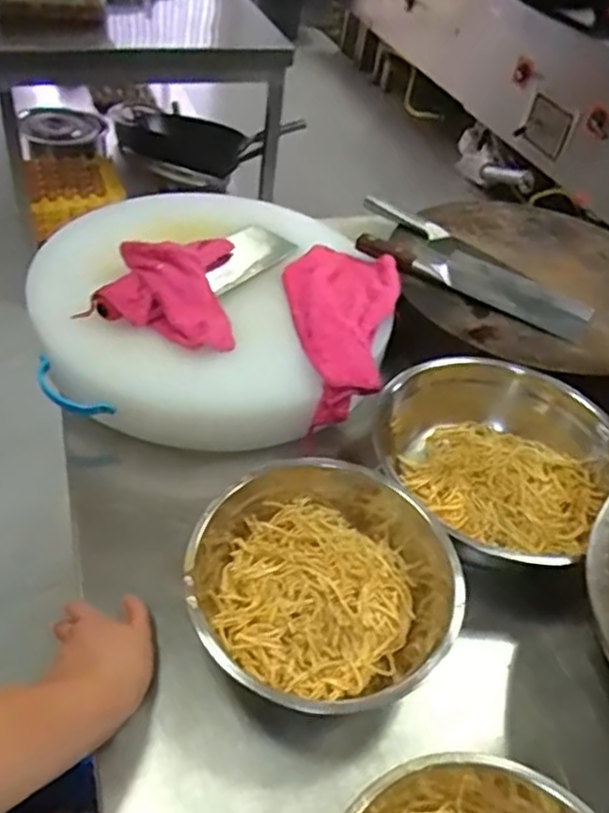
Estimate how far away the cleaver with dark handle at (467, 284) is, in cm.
91.0
